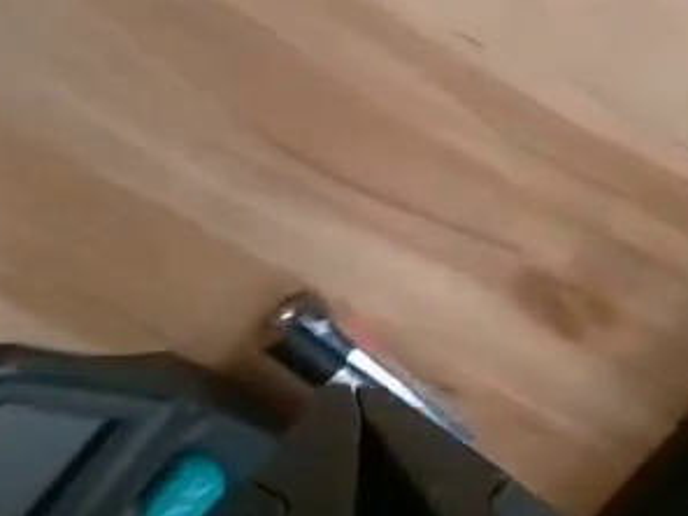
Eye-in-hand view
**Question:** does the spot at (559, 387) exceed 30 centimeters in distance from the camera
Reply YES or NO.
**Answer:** NO.

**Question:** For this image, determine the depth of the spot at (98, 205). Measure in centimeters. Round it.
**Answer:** 14 centimeters.

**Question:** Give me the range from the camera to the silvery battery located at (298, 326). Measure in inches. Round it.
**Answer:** 6 inches.

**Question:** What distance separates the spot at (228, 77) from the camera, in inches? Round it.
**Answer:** 5 inches.

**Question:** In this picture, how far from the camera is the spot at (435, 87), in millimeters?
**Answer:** 139 millimeters.

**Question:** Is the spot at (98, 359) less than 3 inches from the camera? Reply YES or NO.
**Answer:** NO.

